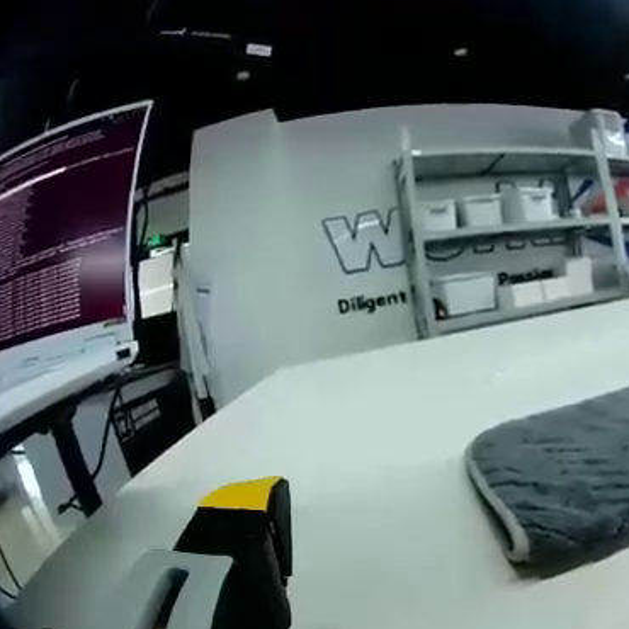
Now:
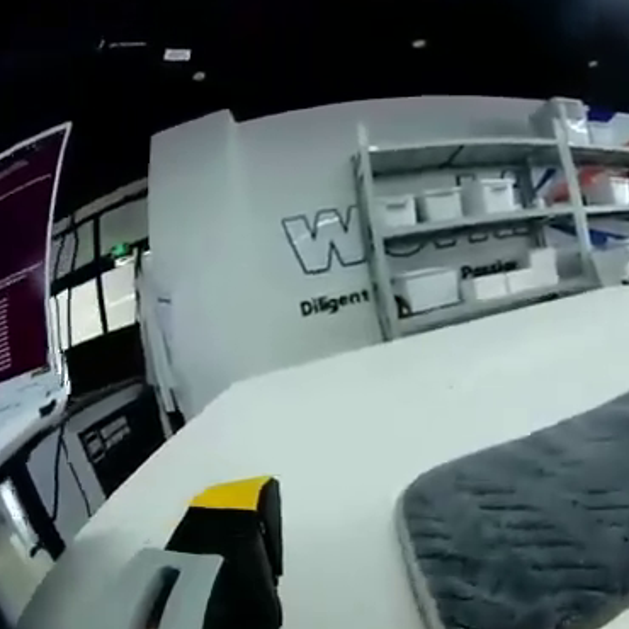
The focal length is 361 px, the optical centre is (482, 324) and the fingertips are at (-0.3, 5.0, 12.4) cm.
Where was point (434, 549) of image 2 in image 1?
[506, 479]
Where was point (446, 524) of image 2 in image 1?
[514, 462]
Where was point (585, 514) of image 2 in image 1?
out of view
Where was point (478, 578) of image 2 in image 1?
[549, 496]
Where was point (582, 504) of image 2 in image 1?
out of view
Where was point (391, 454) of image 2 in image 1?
[432, 431]
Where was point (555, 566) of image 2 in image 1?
[612, 487]
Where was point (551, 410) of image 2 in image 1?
[596, 387]
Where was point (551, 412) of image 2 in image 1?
[597, 387]
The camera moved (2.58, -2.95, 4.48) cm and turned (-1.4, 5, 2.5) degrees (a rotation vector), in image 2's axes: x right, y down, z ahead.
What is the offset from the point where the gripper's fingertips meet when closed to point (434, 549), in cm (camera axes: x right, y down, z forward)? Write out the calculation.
Match in image 1: (506, 479)
Lens distortion: too large to triangulate
Estimated depth ≈ 15.8 cm
Right of the camera ≈ -2.5 cm
Down from the camera ≈ 11.6 cm
From the fingertips = (right, down, depth) − fingertips = (-2.5, 11.6, 15.8) − (-0.3, 5.0, 12.4) = (-2.2, 6.6, 3.4) cm
Between the fingers? no
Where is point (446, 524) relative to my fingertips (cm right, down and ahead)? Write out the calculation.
Match in image 1: (514, 462)
Lens distortion: too large to triangulate
Estimated depth ≈ 18.2 cm
Right of the camera ≈ -2.1 cm
Down from the camera ≈ 11.4 cm
From the fingertips = (right, down, depth) − fingertips = (-2.1, 11.4, 18.2) − (-0.3, 5.0, 12.4) = (-1.8, 6.4, 5.8) cm
Between the fingers? no
